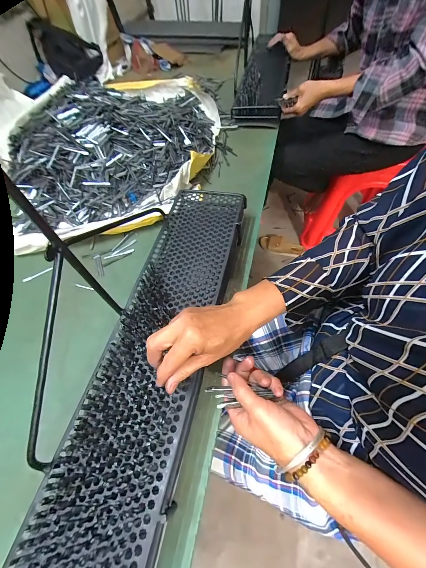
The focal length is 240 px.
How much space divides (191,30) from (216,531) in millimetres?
2082

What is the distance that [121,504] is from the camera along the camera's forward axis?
10.11 inches

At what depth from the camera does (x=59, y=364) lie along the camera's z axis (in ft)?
1.43

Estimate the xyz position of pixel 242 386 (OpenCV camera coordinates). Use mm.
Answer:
(34, 117, 274)

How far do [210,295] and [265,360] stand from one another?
185 mm

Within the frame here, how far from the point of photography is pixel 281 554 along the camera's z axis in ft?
2.34

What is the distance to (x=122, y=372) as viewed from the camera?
0.33 metres

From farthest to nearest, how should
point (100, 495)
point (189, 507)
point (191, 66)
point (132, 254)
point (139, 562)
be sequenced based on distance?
1. point (191, 66)
2. point (132, 254)
3. point (189, 507)
4. point (100, 495)
5. point (139, 562)

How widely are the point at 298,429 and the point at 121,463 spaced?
20.4 cm

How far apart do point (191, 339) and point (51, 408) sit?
31.0 cm

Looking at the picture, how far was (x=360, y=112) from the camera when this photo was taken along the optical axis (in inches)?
26.33

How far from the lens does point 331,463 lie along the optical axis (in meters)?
0.22

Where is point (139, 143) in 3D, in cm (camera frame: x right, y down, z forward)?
(-20.5, -39.4, 67.2)

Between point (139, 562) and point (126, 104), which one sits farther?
point (126, 104)

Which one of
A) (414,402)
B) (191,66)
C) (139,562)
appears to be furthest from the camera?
(191,66)

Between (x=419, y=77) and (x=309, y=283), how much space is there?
0.72m

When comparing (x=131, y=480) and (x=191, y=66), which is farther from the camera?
(x=191, y=66)

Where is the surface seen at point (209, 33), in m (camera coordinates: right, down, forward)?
(-0.017, -1.231, 1.175)

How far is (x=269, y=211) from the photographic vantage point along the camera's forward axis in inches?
56.03

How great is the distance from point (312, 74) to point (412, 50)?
117.9 cm

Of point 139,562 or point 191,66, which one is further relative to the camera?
point 191,66

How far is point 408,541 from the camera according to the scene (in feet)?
0.63

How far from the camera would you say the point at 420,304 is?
0.21m
